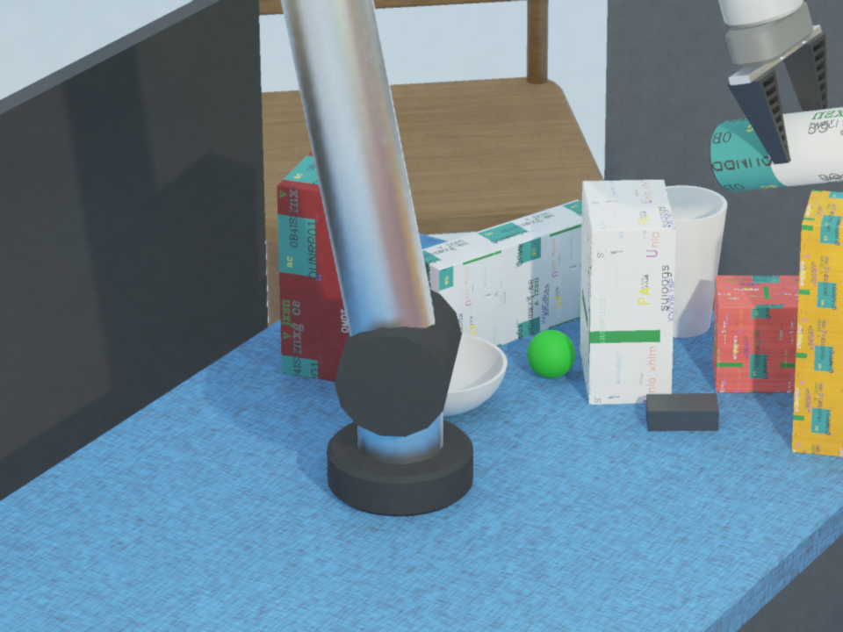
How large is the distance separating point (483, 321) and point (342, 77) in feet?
1.401

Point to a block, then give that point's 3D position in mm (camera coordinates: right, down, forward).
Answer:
[682, 412], at (208, 77, 2867)

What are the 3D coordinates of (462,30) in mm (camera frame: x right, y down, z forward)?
(69, -486, 6109)

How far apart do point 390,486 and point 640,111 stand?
2.787 ft

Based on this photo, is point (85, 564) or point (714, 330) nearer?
point (85, 564)

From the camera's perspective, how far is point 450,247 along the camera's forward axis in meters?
2.977

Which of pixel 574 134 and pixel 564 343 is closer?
pixel 564 343

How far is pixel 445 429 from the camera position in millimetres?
2804

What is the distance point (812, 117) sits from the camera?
2.610m

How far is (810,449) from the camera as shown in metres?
2.836

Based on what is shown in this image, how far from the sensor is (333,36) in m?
2.606

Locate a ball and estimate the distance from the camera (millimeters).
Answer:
[551,354], 2935 millimeters

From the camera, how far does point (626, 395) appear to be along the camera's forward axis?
2.913 metres

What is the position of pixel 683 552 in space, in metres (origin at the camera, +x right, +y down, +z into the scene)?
(0.197, 0.178, 2.698)

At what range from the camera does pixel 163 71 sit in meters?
3.134

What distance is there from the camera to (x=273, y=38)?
608.2 cm

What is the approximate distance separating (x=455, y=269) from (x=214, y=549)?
1.226 ft

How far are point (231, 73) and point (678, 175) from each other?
0.501 meters

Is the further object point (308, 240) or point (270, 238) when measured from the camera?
point (270, 238)
